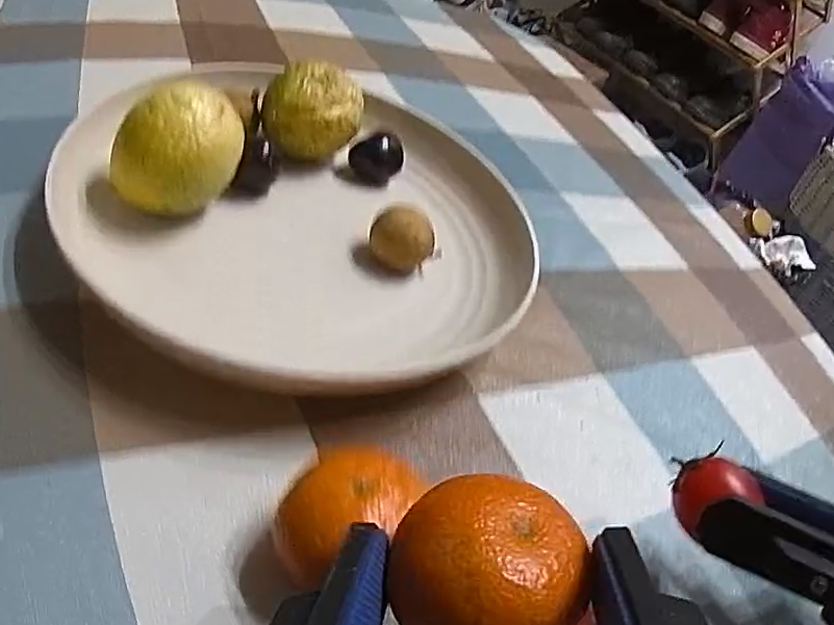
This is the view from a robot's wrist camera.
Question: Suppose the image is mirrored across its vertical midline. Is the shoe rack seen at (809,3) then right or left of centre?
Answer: left

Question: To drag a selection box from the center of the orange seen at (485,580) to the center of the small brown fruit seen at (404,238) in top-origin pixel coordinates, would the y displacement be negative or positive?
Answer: negative

